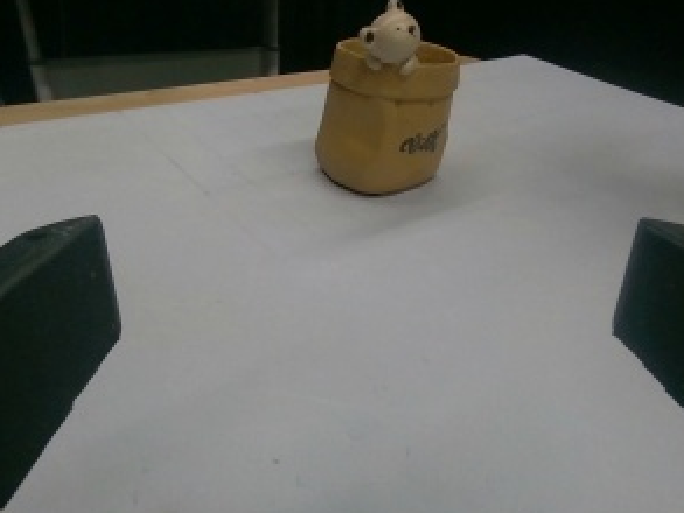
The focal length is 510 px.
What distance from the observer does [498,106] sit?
0.49 metres

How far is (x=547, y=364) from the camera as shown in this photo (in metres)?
0.21

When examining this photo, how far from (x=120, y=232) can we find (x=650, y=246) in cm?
23.9

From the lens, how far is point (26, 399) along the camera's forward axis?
0.06 metres

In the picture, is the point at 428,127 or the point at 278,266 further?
the point at 428,127

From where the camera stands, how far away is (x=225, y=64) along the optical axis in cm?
178.9

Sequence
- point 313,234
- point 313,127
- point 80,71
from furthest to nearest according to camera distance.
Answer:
point 80,71, point 313,127, point 313,234

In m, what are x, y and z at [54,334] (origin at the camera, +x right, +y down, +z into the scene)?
(-0.040, 0.011, 0.070)

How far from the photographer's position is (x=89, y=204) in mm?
278

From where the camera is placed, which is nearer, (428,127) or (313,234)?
(313,234)

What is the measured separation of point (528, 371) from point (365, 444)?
3.06 inches

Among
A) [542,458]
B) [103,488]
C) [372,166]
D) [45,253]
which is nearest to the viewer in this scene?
[45,253]

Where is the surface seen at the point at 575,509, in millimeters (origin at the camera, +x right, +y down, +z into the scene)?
(73, 79, 156)

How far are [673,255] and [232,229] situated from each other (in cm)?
21.9

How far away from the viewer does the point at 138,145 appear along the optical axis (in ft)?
1.14

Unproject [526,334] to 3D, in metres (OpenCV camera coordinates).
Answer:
(0.081, 0.034, 0.222)

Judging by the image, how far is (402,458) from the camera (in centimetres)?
16.5

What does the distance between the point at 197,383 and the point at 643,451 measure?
16.1cm

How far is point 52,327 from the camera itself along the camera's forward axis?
7.0cm

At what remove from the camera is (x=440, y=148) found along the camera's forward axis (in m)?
0.33

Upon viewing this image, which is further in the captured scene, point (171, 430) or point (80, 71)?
point (80, 71)

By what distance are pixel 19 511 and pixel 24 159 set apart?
242mm

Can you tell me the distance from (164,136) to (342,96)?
0.14 meters
